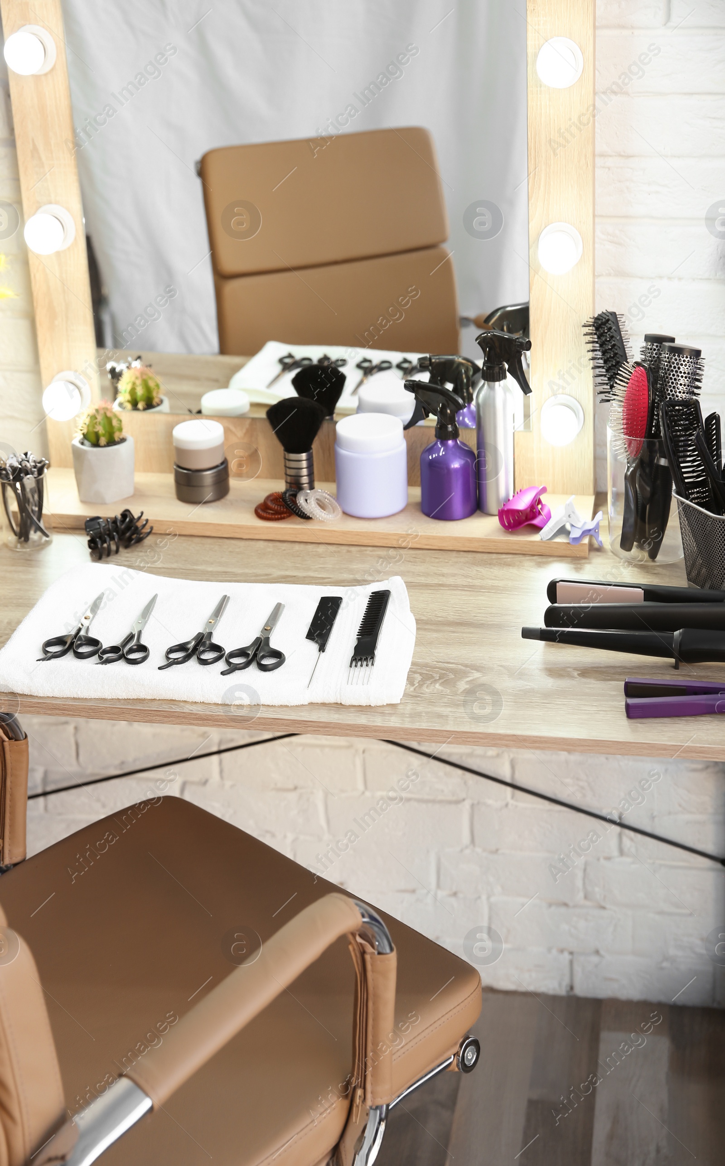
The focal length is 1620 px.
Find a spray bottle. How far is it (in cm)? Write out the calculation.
Position in the image: (497, 416)
Edge pixels: (492, 512), (501, 332)
Size in pixels = √((501 - 492)² + (512 - 332)²) = 180 px
Real size ≈ 23.6 cm
Distance = focal length × real size / size in pixels = 1620 × 23.6 / 180 = 212.4 cm
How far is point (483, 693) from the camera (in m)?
1.85
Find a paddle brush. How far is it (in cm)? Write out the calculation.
Position in the image: (630, 443)
Edge pixels: (627, 364), (632, 546)
Size in pixels = √((632 - 627)² + (546 - 364)²) = 182 px
Real size ≈ 22.8 cm
Distance = focal length × real size / size in pixels = 1620 × 22.8 / 182 = 202.9 cm
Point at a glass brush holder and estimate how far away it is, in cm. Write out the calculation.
Position in the image: (641, 500)
Edge pixels: (630, 437), (653, 565)
Size in pixels = √((653 - 630)² + (565 - 437)²) = 130 px
Real size ≈ 16.4 cm
Distance = focal length × real size / size in pixels = 1620 × 16.4 / 130 = 204.4 cm
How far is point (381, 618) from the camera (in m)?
1.96
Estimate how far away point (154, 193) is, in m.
2.23
